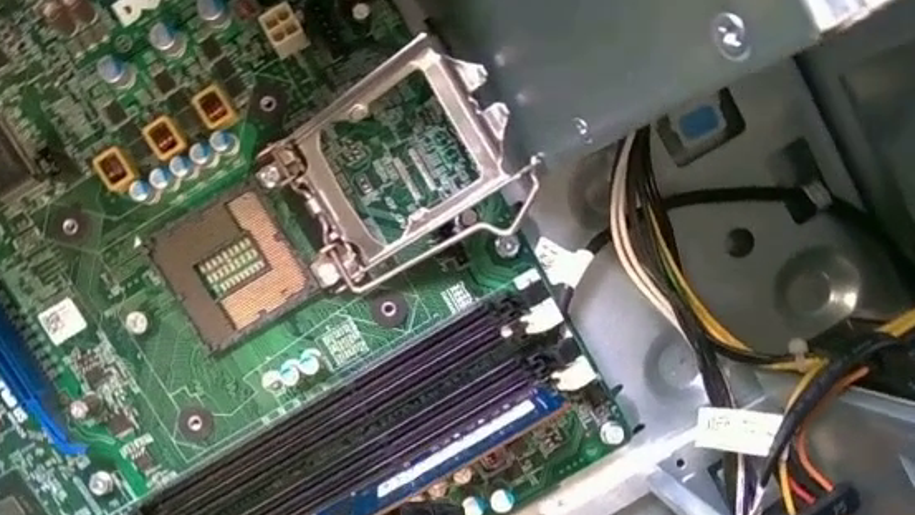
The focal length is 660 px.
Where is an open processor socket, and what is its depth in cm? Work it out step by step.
Position in the image: (230, 265)
Edges: (196, 213), (265, 322)
Size in pixels = sqrt((265 - 196)**2 + (322 - 213)**2) = 129 px
True size ~ 4.0 cm
Distance from the camera = focal length * true size / size in pixels = 660 * 4.0 / 129 = 20.5 cm
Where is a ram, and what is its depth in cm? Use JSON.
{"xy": [409, 472], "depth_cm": 19.9}
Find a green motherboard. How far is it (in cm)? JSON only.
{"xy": [71, 322], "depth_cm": 21.3}
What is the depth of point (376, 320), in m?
0.212
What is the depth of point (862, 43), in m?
0.189
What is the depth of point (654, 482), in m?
0.212
